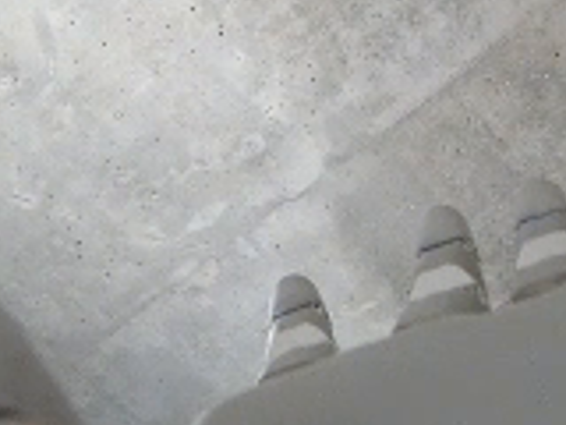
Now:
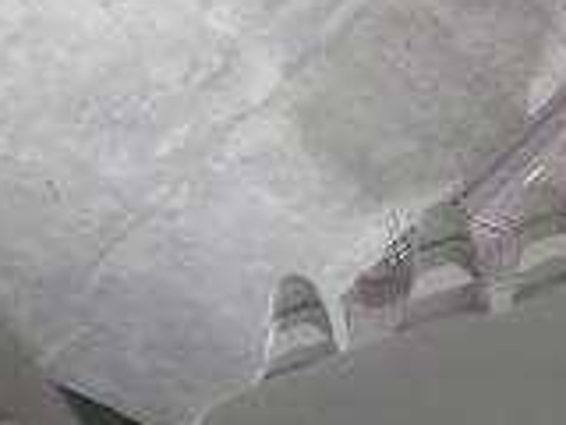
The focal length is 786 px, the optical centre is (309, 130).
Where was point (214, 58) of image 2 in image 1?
[257, 140]
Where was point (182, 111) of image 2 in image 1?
[219, 189]
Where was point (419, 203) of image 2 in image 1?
hidden
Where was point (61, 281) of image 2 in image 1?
[76, 345]
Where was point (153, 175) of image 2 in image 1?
[182, 249]
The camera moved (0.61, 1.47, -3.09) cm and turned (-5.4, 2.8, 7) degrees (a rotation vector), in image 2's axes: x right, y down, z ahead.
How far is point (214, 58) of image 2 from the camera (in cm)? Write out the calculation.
Match in image 1: (257, 140)
Lens distortion: small, but non-square pixels can throw off triangulation
Depth ~ 102.3 cm
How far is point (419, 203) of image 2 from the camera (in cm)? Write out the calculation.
Match in image 1: hidden, so can't triangulate
Depth ~ 117.6 cm
